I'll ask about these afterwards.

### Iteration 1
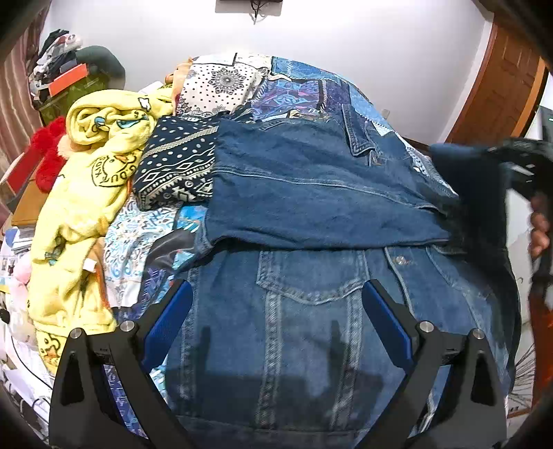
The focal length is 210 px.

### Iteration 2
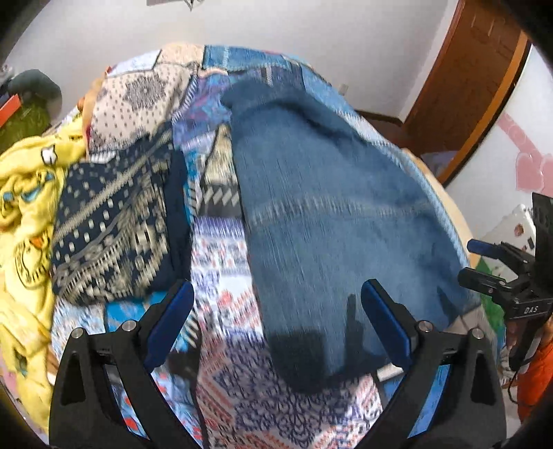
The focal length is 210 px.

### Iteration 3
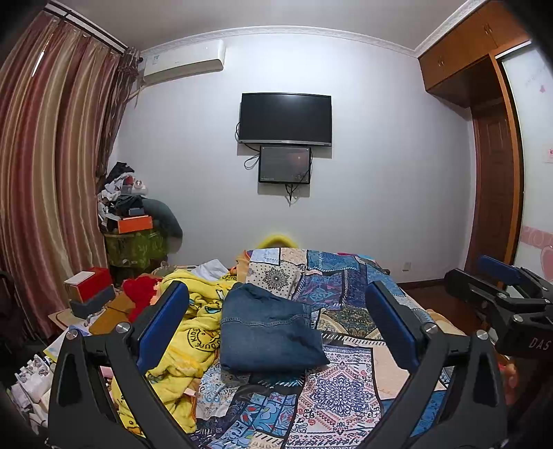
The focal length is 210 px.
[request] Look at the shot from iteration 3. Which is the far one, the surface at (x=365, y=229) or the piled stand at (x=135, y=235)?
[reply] the surface at (x=365, y=229)
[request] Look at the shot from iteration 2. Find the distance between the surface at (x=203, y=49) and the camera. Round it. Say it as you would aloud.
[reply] forty-four centimetres
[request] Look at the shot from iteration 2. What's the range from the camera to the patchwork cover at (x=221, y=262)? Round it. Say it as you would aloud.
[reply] nineteen centimetres
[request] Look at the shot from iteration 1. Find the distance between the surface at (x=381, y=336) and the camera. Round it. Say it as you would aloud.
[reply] eight centimetres
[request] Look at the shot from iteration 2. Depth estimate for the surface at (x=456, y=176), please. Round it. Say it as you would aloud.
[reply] ninety-three centimetres
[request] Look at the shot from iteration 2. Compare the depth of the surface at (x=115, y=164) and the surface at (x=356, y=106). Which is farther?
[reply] the surface at (x=356, y=106)
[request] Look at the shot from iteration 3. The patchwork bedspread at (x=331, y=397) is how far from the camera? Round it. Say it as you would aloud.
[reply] thirty centimetres
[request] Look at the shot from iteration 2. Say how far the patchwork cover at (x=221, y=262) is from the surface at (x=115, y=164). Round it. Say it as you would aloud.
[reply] twenty-six centimetres
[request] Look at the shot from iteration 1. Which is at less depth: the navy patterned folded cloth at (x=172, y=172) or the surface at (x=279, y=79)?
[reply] the navy patterned folded cloth at (x=172, y=172)
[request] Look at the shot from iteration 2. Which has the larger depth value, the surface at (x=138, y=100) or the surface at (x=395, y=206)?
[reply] the surface at (x=138, y=100)
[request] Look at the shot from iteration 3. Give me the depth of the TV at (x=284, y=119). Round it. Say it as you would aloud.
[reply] one hundred forty-nine centimetres
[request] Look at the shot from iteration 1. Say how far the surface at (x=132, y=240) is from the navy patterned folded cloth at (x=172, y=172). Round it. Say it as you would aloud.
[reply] twelve centimetres
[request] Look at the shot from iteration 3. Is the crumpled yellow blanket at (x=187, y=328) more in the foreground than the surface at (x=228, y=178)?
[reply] yes
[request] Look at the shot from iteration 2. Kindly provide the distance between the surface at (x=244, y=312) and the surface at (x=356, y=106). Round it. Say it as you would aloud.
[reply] one hundred ninety-seven centimetres
